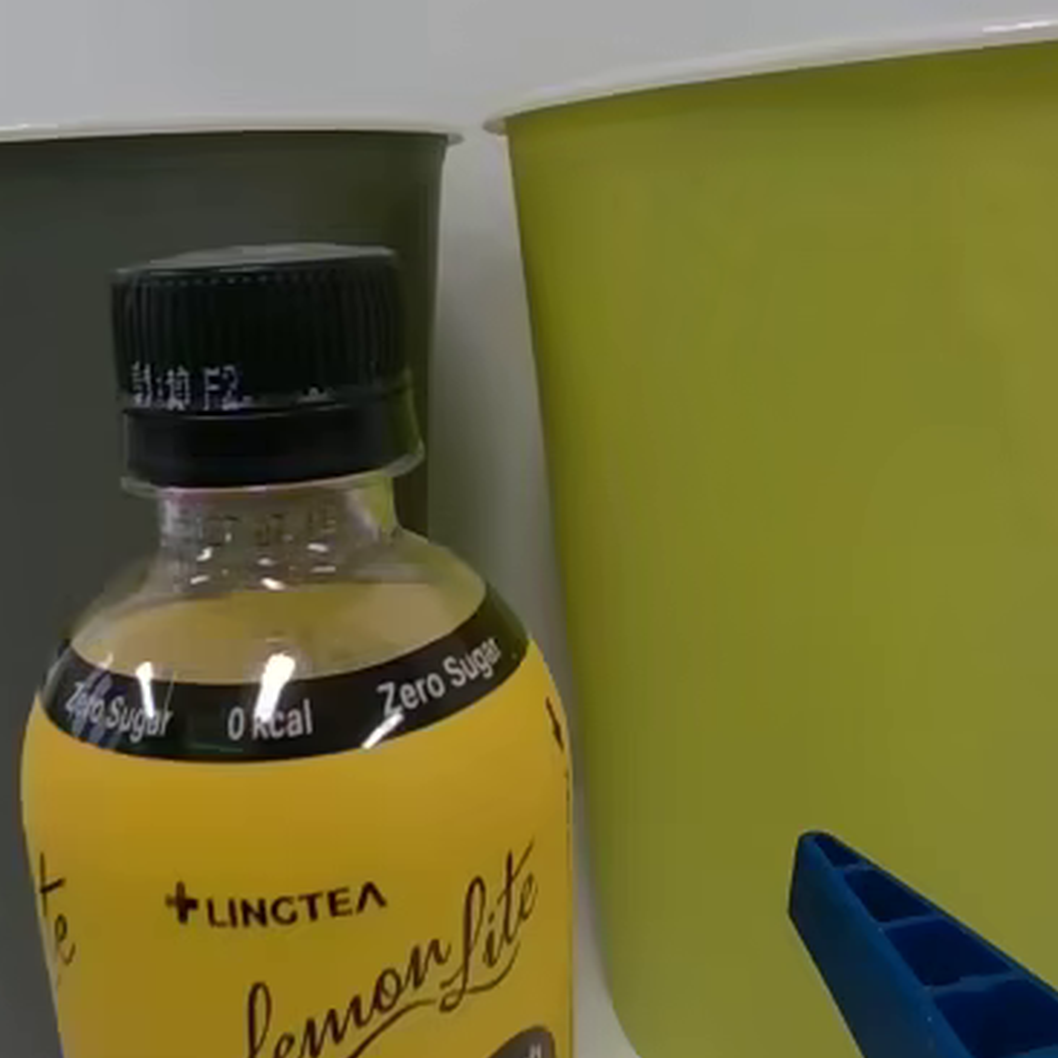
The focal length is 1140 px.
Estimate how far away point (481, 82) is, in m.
0.368
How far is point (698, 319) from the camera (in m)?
0.195
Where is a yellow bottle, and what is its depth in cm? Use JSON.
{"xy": [302, 845], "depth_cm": 10.5}
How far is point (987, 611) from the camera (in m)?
0.190
